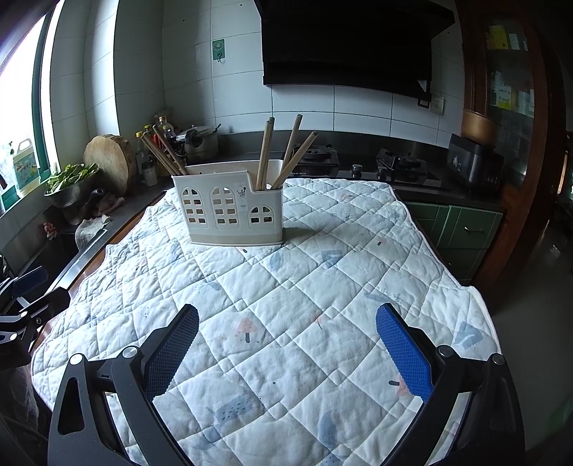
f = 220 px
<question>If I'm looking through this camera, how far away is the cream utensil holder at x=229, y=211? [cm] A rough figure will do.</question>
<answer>37 cm</answer>
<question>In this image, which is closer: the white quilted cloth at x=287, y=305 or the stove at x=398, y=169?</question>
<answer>The white quilted cloth</answer>
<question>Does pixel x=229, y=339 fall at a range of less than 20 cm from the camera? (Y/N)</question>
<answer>N</answer>
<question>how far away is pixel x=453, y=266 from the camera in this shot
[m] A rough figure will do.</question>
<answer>0.87 m</answer>
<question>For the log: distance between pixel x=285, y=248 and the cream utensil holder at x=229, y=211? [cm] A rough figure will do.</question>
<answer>12 cm</answer>
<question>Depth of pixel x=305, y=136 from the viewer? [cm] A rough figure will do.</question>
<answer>108 cm</answer>
